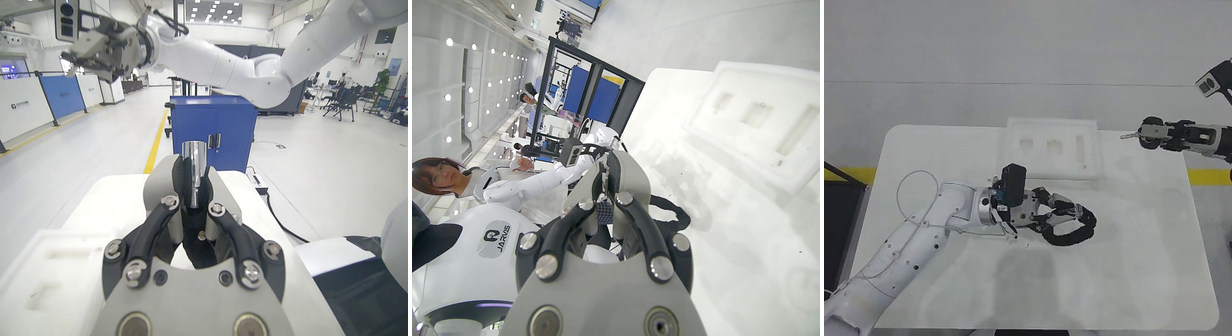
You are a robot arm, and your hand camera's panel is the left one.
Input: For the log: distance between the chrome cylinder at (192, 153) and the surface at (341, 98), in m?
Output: 6.31
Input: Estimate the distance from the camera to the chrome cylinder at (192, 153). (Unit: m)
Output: 0.12
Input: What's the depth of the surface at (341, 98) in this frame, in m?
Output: 4.19
